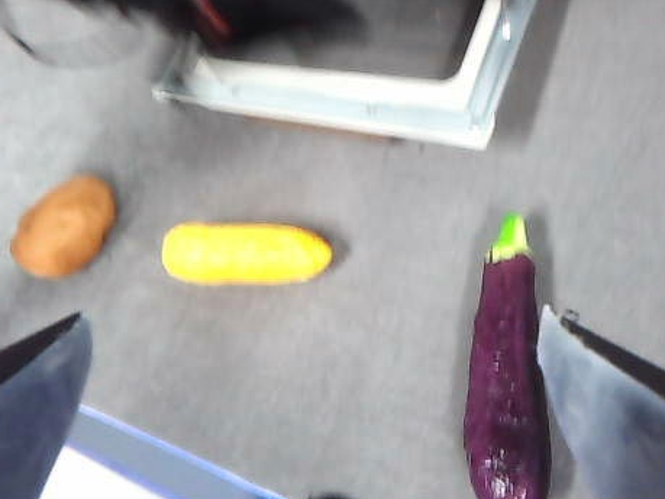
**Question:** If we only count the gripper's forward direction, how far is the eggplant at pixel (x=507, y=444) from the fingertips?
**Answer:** approx. 15.8 cm

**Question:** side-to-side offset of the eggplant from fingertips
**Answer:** right: 9.6 cm

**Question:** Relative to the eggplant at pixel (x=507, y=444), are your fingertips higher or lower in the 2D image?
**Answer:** higher

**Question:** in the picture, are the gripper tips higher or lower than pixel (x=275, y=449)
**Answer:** higher

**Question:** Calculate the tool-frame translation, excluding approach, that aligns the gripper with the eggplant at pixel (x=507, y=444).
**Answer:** right: 9.6 cm; down: 16.9 cm

